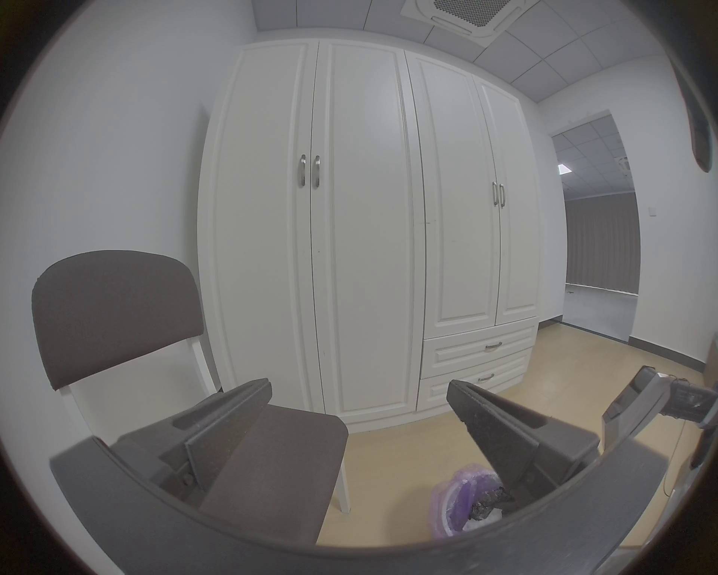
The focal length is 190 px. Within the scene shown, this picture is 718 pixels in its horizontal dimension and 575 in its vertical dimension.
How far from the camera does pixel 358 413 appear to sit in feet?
2.364

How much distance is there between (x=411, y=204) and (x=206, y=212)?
696 mm

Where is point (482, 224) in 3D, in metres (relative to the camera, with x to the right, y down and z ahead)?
(0.516, -0.264, 0.704)

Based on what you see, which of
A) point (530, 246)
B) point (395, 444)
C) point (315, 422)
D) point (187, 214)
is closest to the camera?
point (315, 422)

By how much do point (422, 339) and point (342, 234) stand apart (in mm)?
491

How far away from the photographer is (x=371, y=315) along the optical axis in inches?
26.23

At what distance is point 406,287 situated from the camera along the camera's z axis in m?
0.675

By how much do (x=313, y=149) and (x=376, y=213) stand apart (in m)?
0.302

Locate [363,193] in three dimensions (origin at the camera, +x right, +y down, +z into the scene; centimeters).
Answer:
(1.5, -31.0, 59.8)

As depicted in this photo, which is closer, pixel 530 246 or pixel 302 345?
pixel 302 345

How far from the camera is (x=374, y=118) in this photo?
55.8 centimetres

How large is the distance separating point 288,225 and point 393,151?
44.9 cm

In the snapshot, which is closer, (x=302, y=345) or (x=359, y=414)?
(x=302, y=345)

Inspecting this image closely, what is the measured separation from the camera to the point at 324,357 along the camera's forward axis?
65.7 cm

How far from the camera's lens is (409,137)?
23.37 inches

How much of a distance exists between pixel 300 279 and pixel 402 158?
55.4 centimetres

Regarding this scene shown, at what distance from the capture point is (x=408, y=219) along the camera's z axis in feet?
2.101

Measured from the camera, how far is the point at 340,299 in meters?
0.636

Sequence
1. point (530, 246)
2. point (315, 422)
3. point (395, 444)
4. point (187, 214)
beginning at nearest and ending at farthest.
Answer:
point (315, 422)
point (187, 214)
point (395, 444)
point (530, 246)

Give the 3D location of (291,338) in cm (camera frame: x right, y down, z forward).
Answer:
(-22.7, 17.1, 62.4)

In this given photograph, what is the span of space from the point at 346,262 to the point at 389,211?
22.6 cm

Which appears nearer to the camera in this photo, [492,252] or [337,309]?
[337,309]

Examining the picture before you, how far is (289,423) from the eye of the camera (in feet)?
1.075
